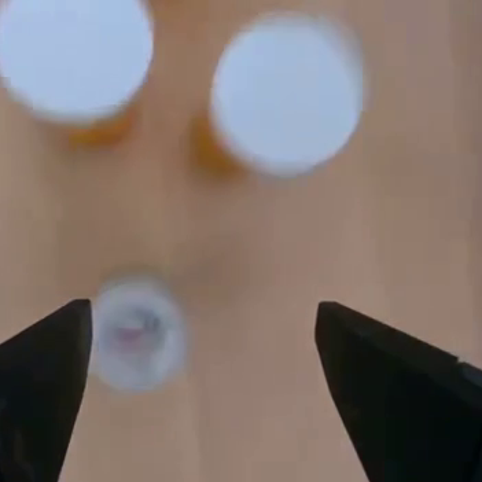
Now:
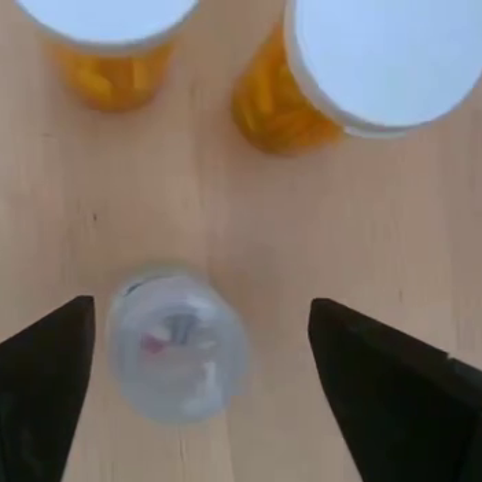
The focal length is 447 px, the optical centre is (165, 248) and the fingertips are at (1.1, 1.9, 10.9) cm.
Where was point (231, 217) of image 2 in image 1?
[192, 230]
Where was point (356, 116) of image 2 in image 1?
[267, 157]
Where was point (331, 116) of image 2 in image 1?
[249, 159]
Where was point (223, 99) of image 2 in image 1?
[183, 134]
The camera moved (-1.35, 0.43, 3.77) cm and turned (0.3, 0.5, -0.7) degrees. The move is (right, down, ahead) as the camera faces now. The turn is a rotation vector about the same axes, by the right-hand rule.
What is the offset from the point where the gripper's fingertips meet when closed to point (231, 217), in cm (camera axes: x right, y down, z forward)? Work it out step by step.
Match in image 1: (192, 230)
Lens distortion: small
Without the rotation = (192, 230) rotated by (-0.3, -0.5, 0.7) degrees = (188, 233)
Shift in x = 188 - 231 = -43 px
Pixels from centre = 188 - 165 = 23 px
Depth = (focal length * move right - pixels from centre * move ahead) / shift = (447 * (-1.35) - 23 * 3.77) / (-43) = (-603.45 - 86.71) / (-43) = -690.16 / (-43) = 16.1 cm
Right of the camera = (x - centre x) * depth / focal length = (231 - 165) * 16.1 / 447 = 2.4 cm
Down from the camera = (y - centre y) * depth / focal length = (217 - 248) * 16.1 / 447 = -1.1 cm
From the fingertips = (right, down, depth) - fingertips = (2.4, -1.1, 16.1) - (1.1, 1.9, 10.9) = (1.3, -3.0, 5.2) cm
Between the fingers? no
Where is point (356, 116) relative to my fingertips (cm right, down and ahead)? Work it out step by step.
Match in image 1: (267, 157)
Lens distortion: small
Without the rotation = (267, 157) rotated by (-0.3, -0.5, 0.7) degrees = (264, 161)
Shift in x = 264 - 356 = -92 px
Pixels from centre = 264 - 165 = 99 px
Depth = (focal length * move right - pixels from centre * move ahead) / shift = (447 * (-1.35) - 99 * 3.77) / (-92) = (-603.45 - 373.23) / (-92) = -976.68 / (-92) = 10.6 cm
Right of the camera = (x - centre x) * depth / focal length = (356 - 165) * 10.6 / 447 = 4.5 cm
Down from the camera = (y - centre y) * depth / focal length = (116 - 248) * 10.6 / 447 = -3.1 cm
From the fingertips = (right, down, depth) - fingertips = (4.5, -3.1, 10.6) - (1.1, 1.9, 10.9) = (3.4, -5.0, -0.3) cm
Between the fingers? no
